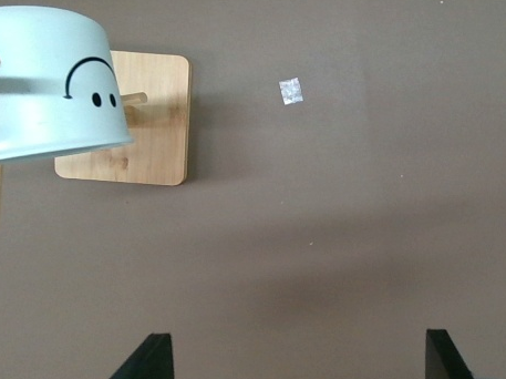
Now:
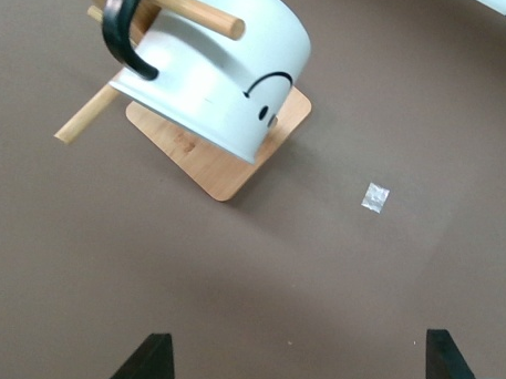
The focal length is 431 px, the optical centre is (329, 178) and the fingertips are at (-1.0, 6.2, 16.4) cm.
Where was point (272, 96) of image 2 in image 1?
[91, 83]
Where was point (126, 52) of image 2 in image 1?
out of view
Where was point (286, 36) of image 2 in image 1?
[54, 30]
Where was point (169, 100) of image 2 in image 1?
[16, 143]
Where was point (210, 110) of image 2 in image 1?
[52, 127]
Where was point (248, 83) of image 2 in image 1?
[61, 87]
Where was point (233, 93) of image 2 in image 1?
[56, 103]
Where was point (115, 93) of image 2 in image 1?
out of view
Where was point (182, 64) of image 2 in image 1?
[2, 112]
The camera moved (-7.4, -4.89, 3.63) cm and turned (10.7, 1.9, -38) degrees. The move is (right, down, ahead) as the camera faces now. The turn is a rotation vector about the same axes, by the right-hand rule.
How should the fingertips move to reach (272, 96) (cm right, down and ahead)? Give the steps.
Same point in image 1: (91, 83)
Lens distortion: small
Without the rotation = (91, 83) rotated by (-10.7, -1.9, 38) degrees = (167, 34)
Disparity in x = 167 − 272 = -105 px
Pixels from centre = 167 − 329 = -162 px
Depth = (focal length × move right − pixels from centre × move ahead) ÷ disparity = (431 × (-7.4) − (-162) × 3.63) ÷ (-105) = (-3189.4 − (-588.06)) ÷ (-105) = -2601.34 ÷ (-105) = 24.8 cm
Right of the camera = (x − centre x) × depth ÷ focal length = (272 − 329) × 24.8 ÷ 431 = -3.3 cm
Down from the camera = (y − centre y) × depth ÷ focal length = (96 − 178) × 24.8 ÷ 431 = -4.7 cm
From the fingertips = (right, down, depth) − fingertips = (-3.3, -4.7, 24.8) − (-1.0, 6.2, 16.4) = (-2.3, -10.9, 8.4) cm
Would closing now pinch that exact spot? no
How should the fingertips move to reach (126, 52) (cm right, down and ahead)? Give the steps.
Same point in image 1: out of view, so can't triangulate
Depth by eye ≈ 20.1 cm
Right of the camera = (x − centre x) × depth ÷ focal length = (126 − 329) × 20.1 ÷ 431 = -9.5 cm
Down from the camera = (y − centre y) × depth ÷ focal length = (52 − 178) × 20.1 ÷ 431 = -5.9 cm
From the fingertips = (right, down, depth) − fingertips = (-9.5, -5.9, 20.1) − (-1.0, 6.2, 16.4) = (-8.5, -12.1, 3.7) cm
Would closing now pinch that exact spot? no
